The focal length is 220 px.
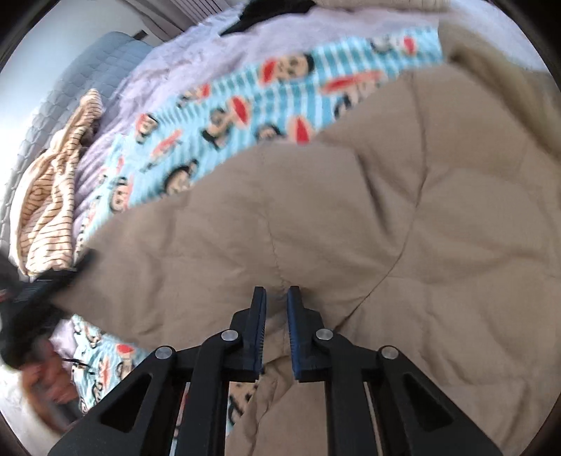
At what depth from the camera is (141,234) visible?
0.623 ft

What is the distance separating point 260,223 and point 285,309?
0.186 feet

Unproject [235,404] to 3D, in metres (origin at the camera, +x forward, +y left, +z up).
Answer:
(0.142, 0.034, -0.141)

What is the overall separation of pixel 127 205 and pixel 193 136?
155 mm

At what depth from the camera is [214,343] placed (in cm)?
7.1

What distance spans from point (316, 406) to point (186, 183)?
264 millimetres

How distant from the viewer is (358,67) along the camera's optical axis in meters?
0.17

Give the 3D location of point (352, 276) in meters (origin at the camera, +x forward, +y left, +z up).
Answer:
(0.113, -0.043, -0.021)

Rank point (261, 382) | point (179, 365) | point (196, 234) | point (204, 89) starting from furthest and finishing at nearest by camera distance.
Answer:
point (204, 89), point (196, 234), point (261, 382), point (179, 365)

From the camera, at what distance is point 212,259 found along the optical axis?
156mm

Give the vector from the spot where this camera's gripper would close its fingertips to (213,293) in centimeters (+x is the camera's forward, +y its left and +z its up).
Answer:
(2.2, 4.7, -0.3)

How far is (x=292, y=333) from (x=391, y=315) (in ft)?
0.19

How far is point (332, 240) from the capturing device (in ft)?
0.39

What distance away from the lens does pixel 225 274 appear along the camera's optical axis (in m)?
0.15

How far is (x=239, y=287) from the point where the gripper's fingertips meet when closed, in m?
0.03

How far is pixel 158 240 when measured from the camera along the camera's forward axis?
7.25 inches

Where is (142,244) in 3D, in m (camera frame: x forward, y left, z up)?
(0.186, 0.132, -0.005)

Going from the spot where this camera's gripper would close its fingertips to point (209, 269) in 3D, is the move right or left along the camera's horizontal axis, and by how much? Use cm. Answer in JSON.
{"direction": "left", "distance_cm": 5.0}

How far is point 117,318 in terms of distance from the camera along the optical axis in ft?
0.56

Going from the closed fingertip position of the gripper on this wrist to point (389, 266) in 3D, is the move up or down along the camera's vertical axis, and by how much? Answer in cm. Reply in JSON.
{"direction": "up", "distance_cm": 2.2}

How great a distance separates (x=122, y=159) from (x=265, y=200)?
37.8cm

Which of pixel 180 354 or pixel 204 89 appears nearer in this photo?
pixel 180 354

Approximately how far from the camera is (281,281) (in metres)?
0.13

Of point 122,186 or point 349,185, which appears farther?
point 122,186

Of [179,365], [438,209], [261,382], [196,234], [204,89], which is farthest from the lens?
[204,89]

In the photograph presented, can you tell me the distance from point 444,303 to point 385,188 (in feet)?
0.24
